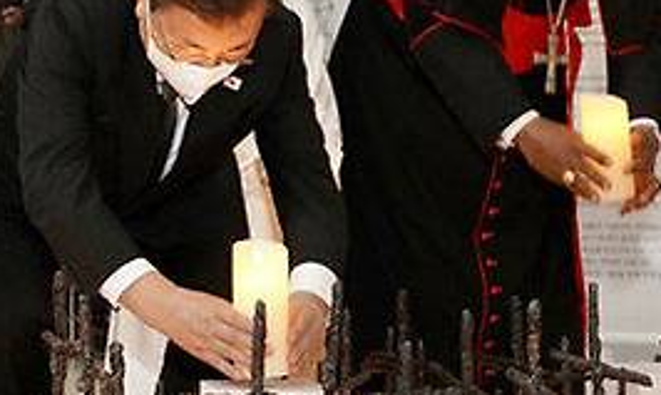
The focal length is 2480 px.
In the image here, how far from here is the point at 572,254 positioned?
5.03m

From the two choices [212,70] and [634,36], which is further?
[634,36]

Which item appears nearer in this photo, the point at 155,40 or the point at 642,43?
the point at 155,40

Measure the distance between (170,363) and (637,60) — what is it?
3.95 ft

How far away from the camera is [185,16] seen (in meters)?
3.60

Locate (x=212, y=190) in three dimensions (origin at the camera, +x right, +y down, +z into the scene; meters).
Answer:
(-0.21, -0.01, 4.40)

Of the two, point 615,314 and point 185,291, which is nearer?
point 185,291

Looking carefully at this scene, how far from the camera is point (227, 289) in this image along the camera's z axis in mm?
4401

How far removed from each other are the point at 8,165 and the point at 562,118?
3.75 ft

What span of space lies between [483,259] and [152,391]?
3.00 feet

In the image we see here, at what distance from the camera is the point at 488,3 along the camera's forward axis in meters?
4.90

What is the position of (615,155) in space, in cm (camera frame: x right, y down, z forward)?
(51, -8, 444)

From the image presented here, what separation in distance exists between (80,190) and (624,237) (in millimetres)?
3257

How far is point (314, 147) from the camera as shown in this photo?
421 cm

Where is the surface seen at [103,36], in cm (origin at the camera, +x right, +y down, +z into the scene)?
(-38, -27, 410)

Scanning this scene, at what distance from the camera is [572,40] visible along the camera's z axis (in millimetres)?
5004

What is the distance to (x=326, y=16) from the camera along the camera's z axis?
23.7 feet

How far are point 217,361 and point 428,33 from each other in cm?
135

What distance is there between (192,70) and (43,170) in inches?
12.5

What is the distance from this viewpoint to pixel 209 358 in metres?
3.67

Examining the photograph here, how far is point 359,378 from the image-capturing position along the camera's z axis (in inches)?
131

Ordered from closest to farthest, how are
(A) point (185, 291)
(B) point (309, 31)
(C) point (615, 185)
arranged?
(A) point (185, 291) < (C) point (615, 185) < (B) point (309, 31)

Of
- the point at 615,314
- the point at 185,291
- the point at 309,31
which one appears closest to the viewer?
the point at 185,291
